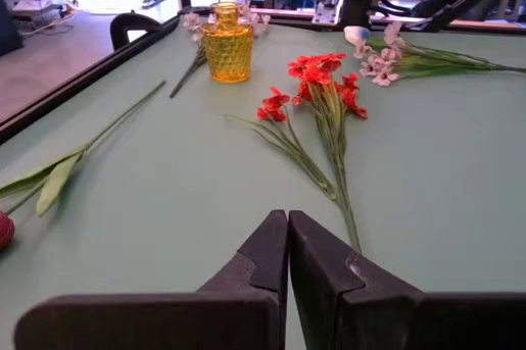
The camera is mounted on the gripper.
Q1. If the leaf at pixel (x=59, y=176) were moved slightly rightward in the frame, would it get farther from the yellow vase at pixel (x=227, y=34) in the image?
1) yes
2) no
A1. 2)

Q2. In a depth map from this camera where larger values mean farther, would the stem at pixel (x=36, y=188) have a smaller value than the yellow vase at pixel (x=227, y=34)?
1) yes
2) no
A2. 1)

Q3. Once the image is turned upside down by a half-turn rotation, is the yellow vase at pixel (x=227, y=34) on the left or right of the stem at pixel (x=36, y=188)?
1) right
2) left
A3. 2)

Q4. Gust hitting the stem at pixel (x=36, y=188) on its outward-facing side: would it move right or left in the photo?
1) right
2) left
A4. 1)

Q5. Suppose the yellow vase at pixel (x=227, y=34) and the leaf at pixel (x=59, y=176) were shifted, keeping their distances from the camera, so it looked straight through both. Which would be in front, the leaf at pixel (x=59, y=176) or the yellow vase at pixel (x=227, y=34)?
1) the leaf
2) the yellow vase
A5. 1)

